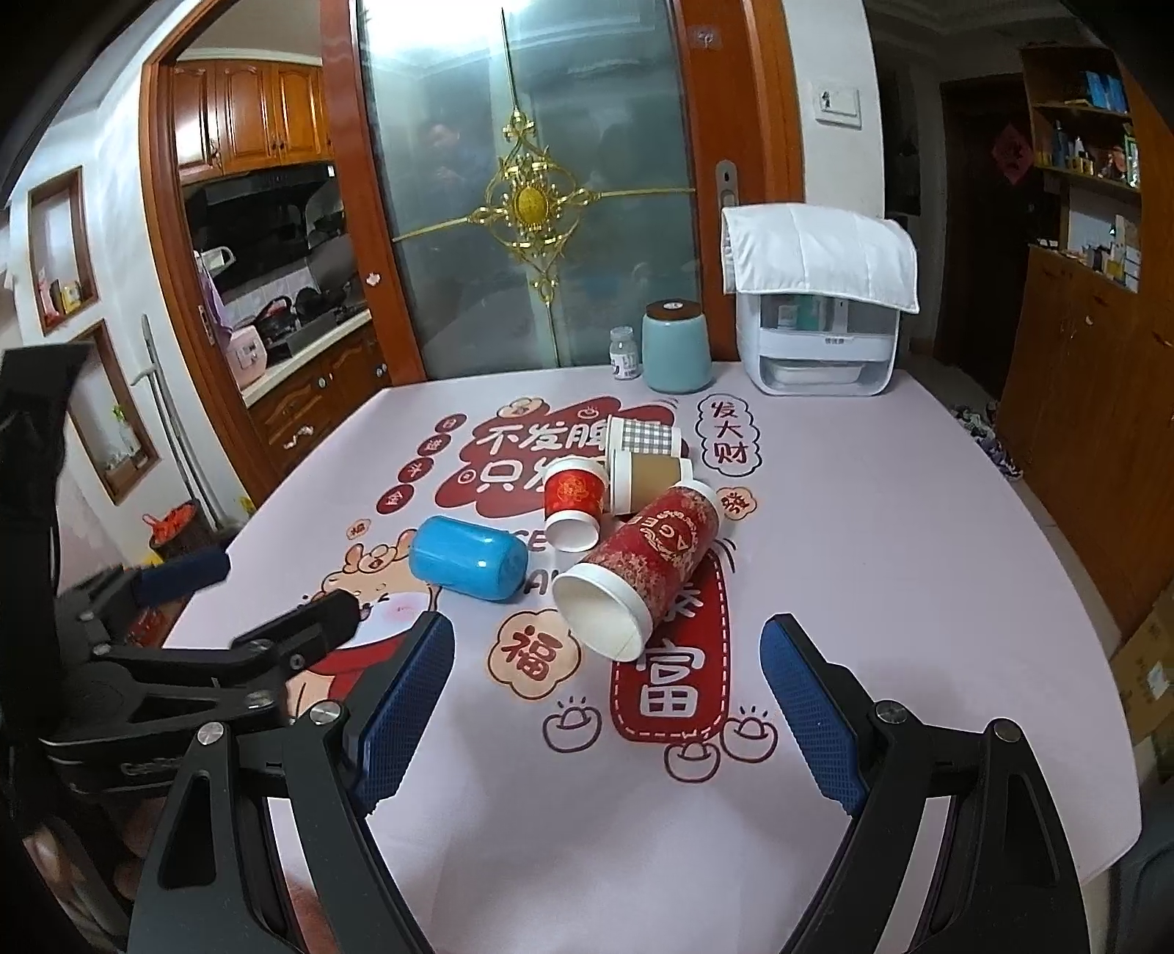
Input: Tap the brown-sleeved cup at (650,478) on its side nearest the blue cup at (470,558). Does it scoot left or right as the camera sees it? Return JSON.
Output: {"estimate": "right"}
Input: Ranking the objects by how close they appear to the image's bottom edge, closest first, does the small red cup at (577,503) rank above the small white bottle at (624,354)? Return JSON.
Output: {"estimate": "yes"}
